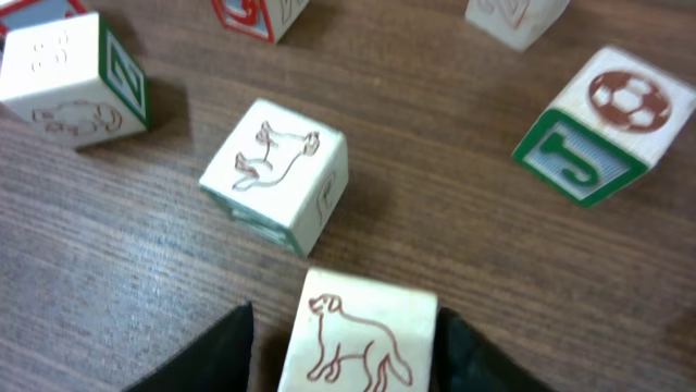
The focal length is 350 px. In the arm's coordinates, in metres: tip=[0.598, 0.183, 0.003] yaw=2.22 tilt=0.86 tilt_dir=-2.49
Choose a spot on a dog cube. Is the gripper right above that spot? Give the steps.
Dog cube: at (359, 332)
Going straight down, the gripper lands at: (343, 324)
Offset right in the image ≈ 0.003 m
Offset up in the image ≈ -0.002 m
Image right, in the arm's axes = (cos(yaw), sin(yaw)) = (cos(2.22), sin(2.22)) = (-0.605, 0.797)
Image up, in the arm's axes = (-sin(yaw), cos(yaw)) = (-0.797, -0.605)
Move = offset right × image right + offset up × image up = 0.003 × (-0.605, 0.797) + (-0.002) × (-0.797, -0.605) = (0.000, 0.004) m
New position = tip + move = (0.598, 0.183) + (0.000, 0.004) = (0.598, 0.187) m
Distance to move = √(0.000² + 0.004²) = 0.004 m
Lined up (within 0.02 m)? 0.004 < 0.02, so yes
